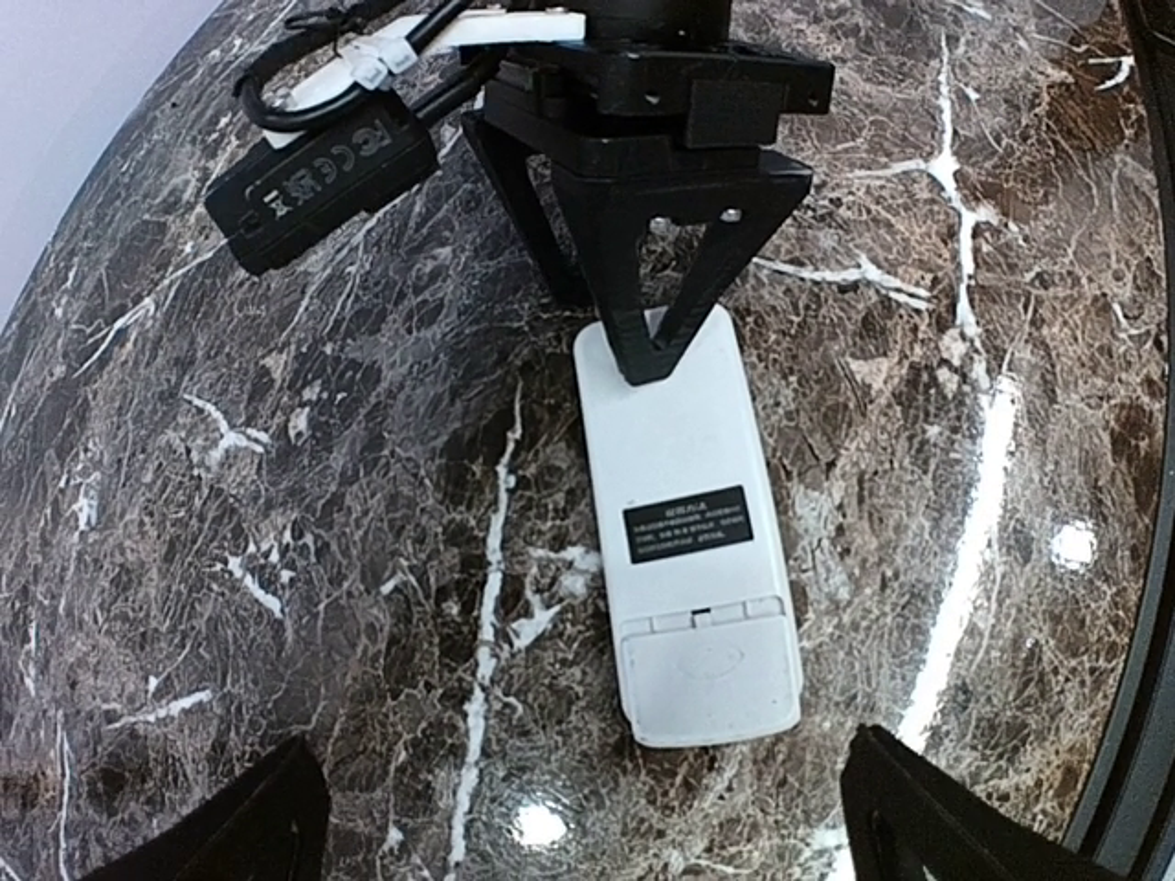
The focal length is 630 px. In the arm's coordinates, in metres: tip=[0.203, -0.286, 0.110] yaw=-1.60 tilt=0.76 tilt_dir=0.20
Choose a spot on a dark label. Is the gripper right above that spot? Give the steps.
Dark label: at (704, 522)
Where the gripper would land: (647, 718)
Gap right in the picture ≈ 0.018 m
Gap up in the picture ≈ 0.057 m
Picture right, in the arm's axes = (cos(yaw), sin(yaw)) = (cos(-1.60), sin(-1.60)) = (-0.029, -1.000)
Picture up, in the arm's axes = (-sin(yaw), cos(yaw)) = (1.000, -0.029)
Move = gap right · picture right + gap up · picture up = 0.018 · (-0.029, -1.000) + 0.057 · (1.000, -0.029) = (0.056, -0.020) m
Goal = tip + move = (0.203, -0.286) + (0.056, -0.020) = (0.259, -0.306) m
Distance to move = √(0.056² + (-0.020)²) = 0.059 m
Lined up (within 0.02 m)? 0.059 ≥ 0.02, so no
